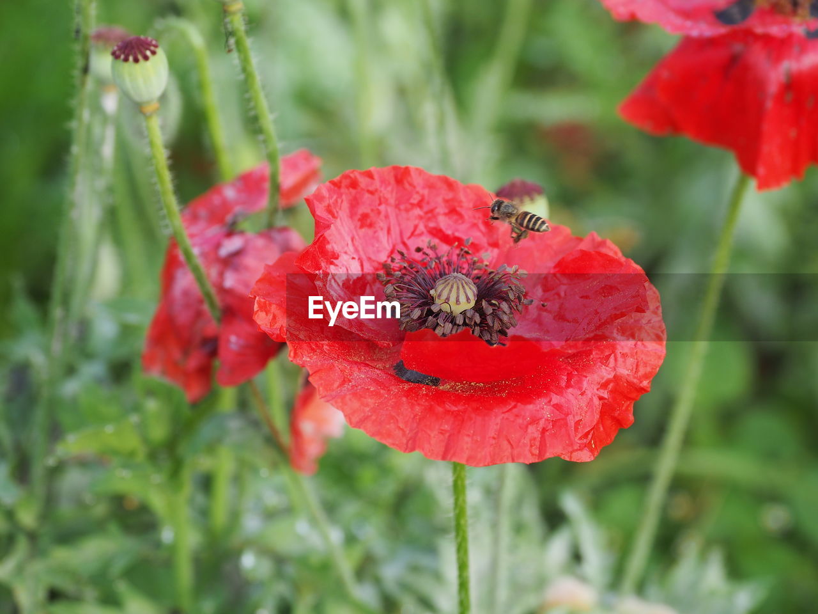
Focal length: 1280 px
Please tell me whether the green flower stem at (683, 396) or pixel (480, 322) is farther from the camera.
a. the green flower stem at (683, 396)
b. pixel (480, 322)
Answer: a. the green flower stem at (683, 396)
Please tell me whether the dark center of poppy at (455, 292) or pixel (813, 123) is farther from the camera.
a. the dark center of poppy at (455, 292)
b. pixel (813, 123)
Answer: b. pixel (813, 123)
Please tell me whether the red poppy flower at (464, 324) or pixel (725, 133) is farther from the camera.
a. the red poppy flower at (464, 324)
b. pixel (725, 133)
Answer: b. pixel (725, 133)
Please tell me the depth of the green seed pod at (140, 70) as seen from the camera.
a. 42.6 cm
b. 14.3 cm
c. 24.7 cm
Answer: c. 24.7 cm
